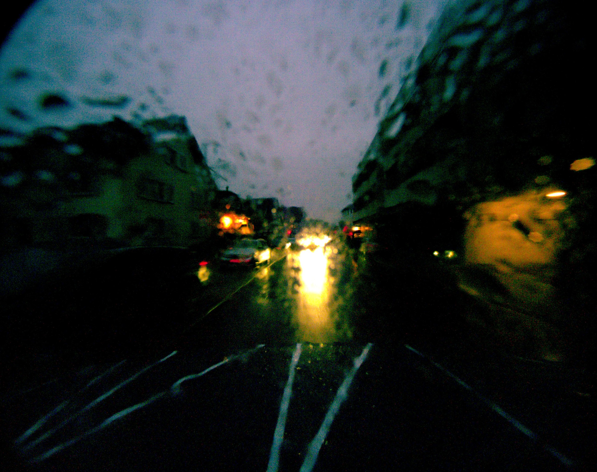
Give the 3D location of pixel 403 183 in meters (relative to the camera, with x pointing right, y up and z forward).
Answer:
(6.81, 3.60, 13.77)

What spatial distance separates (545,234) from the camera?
961 cm

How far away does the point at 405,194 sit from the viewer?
1275cm

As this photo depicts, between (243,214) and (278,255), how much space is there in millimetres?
8501

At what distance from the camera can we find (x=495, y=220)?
9725 mm

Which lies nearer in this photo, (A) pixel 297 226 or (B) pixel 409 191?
(B) pixel 409 191

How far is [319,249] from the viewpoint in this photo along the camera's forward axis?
25989 millimetres

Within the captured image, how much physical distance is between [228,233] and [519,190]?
18552 millimetres

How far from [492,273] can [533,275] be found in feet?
4.04

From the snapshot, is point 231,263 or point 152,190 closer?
point 231,263

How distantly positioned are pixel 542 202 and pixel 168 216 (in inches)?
806

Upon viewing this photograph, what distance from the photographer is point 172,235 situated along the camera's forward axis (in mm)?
14715

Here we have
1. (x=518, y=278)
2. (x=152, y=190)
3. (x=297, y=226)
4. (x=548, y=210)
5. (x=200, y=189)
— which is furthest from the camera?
(x=297, y=226)

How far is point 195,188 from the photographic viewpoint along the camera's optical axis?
1742 cm

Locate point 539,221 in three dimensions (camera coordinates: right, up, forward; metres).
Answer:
(10.91, 0.77, 9.53)

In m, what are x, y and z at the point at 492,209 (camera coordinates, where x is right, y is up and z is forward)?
(9.01, 1.35, 9.79)

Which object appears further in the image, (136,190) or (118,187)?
(136,190)

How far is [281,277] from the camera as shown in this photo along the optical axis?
883cm

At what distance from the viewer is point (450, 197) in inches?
333

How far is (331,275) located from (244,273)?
3.95m

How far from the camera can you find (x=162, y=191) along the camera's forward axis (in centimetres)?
1417

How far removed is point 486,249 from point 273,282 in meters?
10.1

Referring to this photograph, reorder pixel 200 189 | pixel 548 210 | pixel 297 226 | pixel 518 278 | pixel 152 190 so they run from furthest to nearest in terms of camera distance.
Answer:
pixel 297 226 > pixel 200 189 > pixel 152 190 > pixel 548 210 > pixel 518 278
